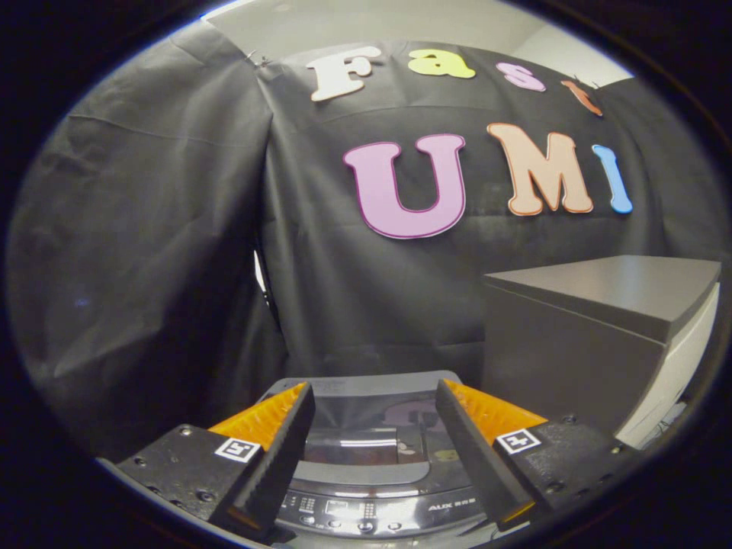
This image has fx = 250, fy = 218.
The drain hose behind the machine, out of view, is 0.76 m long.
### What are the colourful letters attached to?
The colourful letters are on the black fabric hanging at the back.

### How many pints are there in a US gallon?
There are 8 US pints in a US gallon.

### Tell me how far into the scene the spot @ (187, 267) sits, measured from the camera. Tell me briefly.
The camera is 313 mm from the spot @ (187, 267).

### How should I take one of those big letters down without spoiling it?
Peel it off slowly by its edges.

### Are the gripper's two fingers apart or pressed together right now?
Apart, with a wide gap.

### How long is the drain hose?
The drain hose is 0.76 m long.

